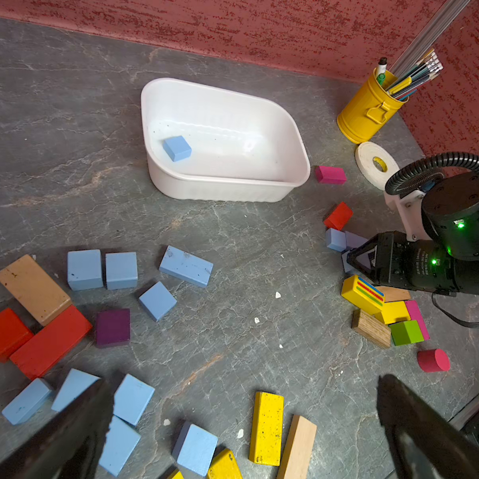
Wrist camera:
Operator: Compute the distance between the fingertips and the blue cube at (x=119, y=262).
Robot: 235 mm
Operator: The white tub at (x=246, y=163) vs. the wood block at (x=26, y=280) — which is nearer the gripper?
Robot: the wood block
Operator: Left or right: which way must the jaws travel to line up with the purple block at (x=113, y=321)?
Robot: left
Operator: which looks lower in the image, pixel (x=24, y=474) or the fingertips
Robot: pixel (x=24, y=474)
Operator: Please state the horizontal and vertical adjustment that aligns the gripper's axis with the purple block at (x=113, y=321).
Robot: 127 mm to the left, 98 mm down
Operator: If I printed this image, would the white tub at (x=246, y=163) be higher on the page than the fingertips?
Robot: yes
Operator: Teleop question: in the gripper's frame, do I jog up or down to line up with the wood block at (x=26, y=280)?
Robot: down
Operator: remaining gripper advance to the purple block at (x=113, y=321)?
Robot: 136 mm
